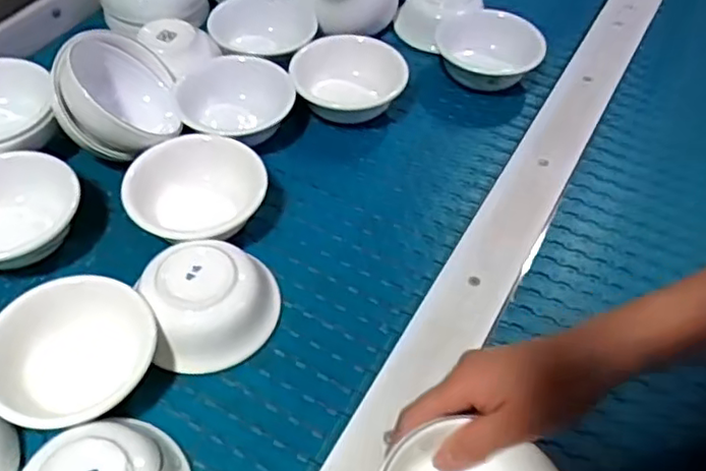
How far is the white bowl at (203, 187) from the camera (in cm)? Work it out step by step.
Edges: (121, 187), (268, 187)
True size ≈ 12.4 cm
Apparent size = 268 - 121 = 147 px
Focal length ≈ 650 px
Distance from the camera = focal length × true size / apparent size = 650 × 12.4 / 147 = 54.8 cm
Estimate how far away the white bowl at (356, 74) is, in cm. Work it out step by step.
Edges: (289, 74), (409, 74)
True size ≈ 12.0 cm
Apparent size = 409 - 289 = 120 px
Distance from the camera = focal length × true size / apparent size = 650 × 12.0 / 120 = 65.0 cm
